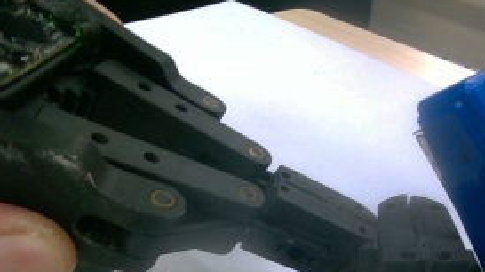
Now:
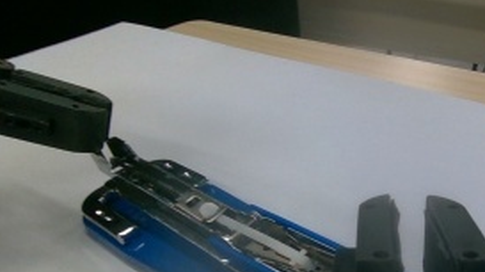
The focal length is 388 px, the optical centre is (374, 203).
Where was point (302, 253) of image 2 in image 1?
out of view
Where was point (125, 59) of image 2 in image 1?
[249, 53]
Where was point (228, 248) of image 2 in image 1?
out of view
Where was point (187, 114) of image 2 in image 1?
[354, 155]
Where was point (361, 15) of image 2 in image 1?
[431, 18]
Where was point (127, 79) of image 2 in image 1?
[259, 83]
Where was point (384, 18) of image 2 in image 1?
[456, 27]
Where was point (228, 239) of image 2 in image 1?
out of view
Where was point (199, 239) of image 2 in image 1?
out of view
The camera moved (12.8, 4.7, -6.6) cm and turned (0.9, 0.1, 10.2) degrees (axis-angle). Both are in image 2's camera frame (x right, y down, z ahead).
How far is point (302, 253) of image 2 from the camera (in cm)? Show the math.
Match in image 1: out of view, so can't triangulate
Estimated depth ≈ 14.6 cm
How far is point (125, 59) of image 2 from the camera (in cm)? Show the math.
Match in image 1: (249, 53)
Lens distortion: small
With the camera's turn undone = (249, 53) rotated by (-0.9, -0.1, -10.2) degrees = (225, 84)
Disparity in x = 225 − 125 = 100 px
Pixels from centre = 225 − 374 = -149 px
Depth = (focal length × move right − pixels from centre × move ahead) ÷ disparity = (388 × 12.8 − (-149) × (-6.6)) ÷ 100 = (4966.4 − 983.4) ÷ 100 = 3983 ÷ 100 = 39.8 cm
